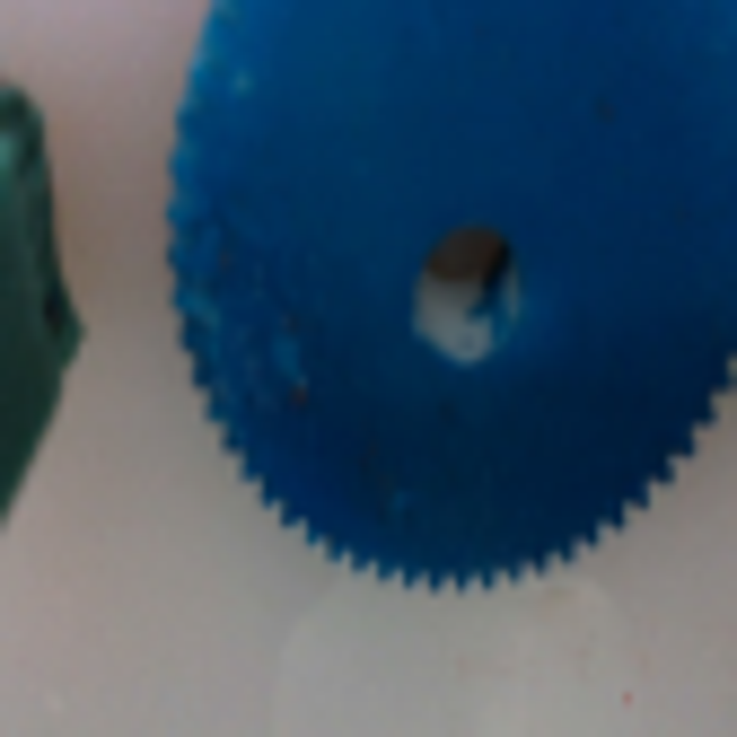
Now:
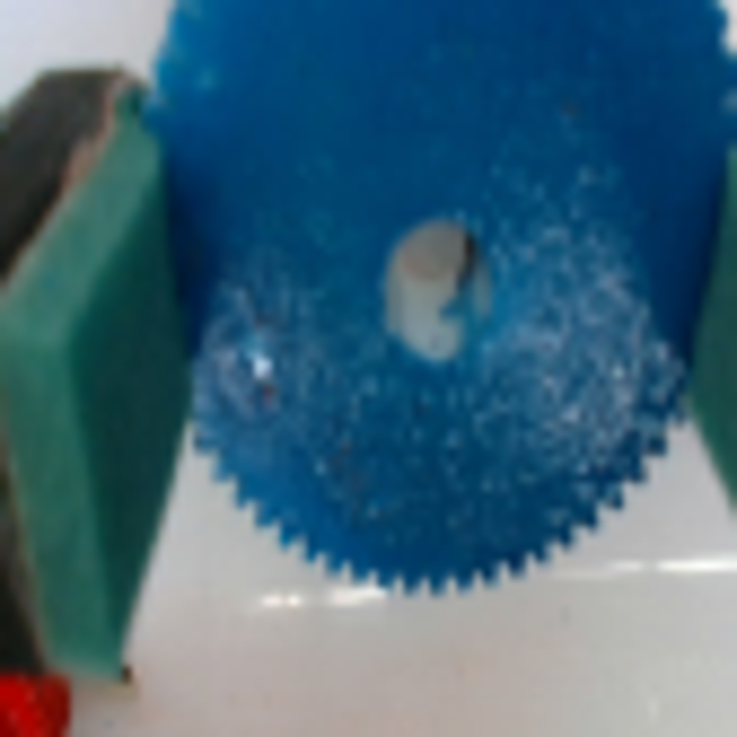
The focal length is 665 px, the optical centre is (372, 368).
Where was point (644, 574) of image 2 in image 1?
out of view
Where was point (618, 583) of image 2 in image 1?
out of view
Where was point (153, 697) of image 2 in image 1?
out of view
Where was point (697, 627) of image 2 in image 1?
out of view
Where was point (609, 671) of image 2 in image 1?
out of view
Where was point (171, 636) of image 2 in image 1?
out of view
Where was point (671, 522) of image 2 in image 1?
[511, 709]
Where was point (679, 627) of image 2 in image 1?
out of view
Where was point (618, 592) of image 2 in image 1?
out of view
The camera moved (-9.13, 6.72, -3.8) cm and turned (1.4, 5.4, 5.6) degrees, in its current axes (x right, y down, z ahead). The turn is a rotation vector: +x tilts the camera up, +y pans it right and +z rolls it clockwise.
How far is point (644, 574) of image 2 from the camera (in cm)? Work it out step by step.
Match in image 1: out of view, so can't triangulate
Estimated depth ~ 28.9 cm
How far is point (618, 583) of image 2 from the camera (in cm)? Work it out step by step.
Match in image 1: out of view, so can't triangulate
Estimated depth ~ 28.9 cm
